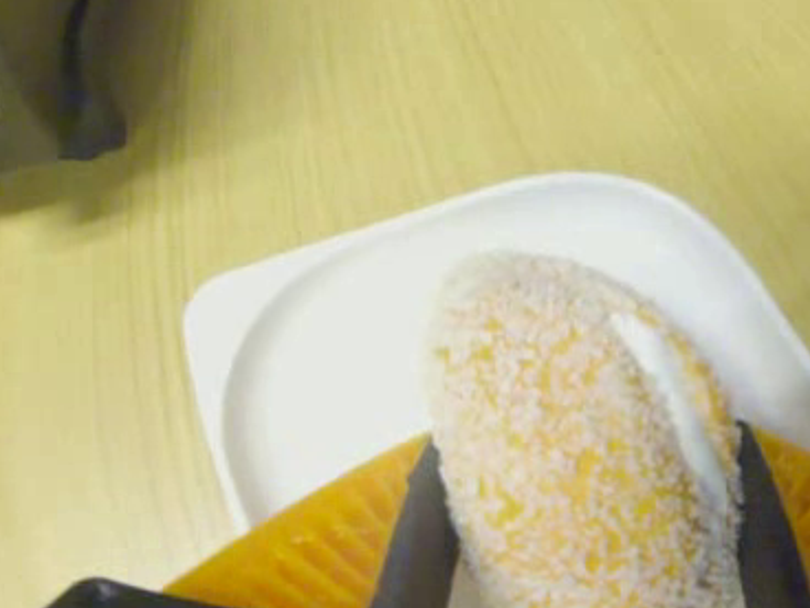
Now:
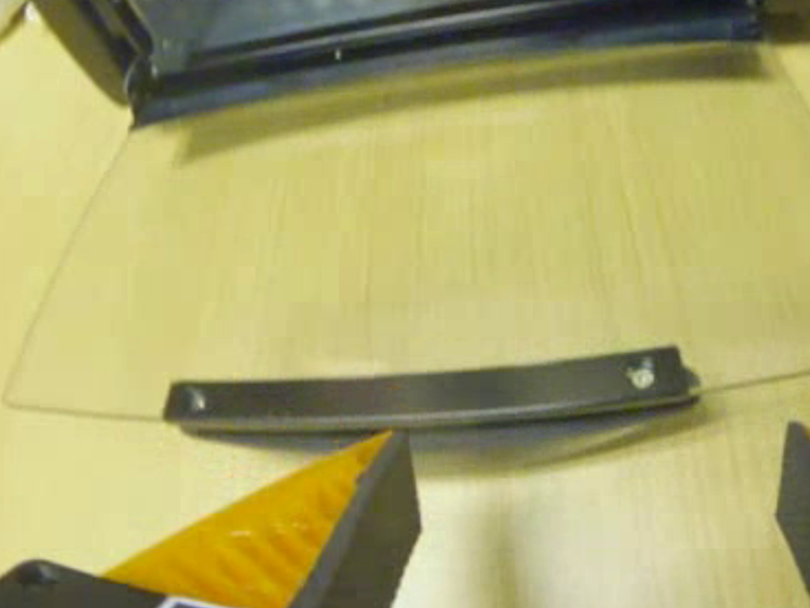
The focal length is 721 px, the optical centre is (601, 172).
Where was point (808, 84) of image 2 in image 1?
[4, 281]
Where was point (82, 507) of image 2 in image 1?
out of view
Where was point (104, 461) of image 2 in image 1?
out of view
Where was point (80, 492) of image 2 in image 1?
out of view
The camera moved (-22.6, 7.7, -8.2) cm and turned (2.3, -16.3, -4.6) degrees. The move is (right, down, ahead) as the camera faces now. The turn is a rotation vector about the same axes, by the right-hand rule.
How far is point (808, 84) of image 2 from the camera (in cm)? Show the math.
Same point in image 1: (4, 281)
Lens distortion: too large to triangulate
Depth by eye ~ 29.8 cm
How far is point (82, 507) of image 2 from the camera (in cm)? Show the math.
Same point in image 1: out of view, so can't triangulate
Depth by eye ~ 19.2 cm
